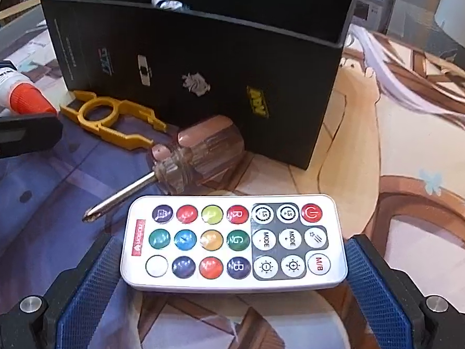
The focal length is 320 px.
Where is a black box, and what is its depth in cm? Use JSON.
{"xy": [254, 54], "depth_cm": 13.0}
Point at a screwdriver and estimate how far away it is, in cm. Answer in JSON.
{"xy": [208, 148], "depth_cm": 14.8}
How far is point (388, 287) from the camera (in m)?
0.080
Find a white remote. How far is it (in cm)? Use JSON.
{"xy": [202, 242], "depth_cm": 11.8}
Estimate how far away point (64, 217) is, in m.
0.142
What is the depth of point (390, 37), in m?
0.285
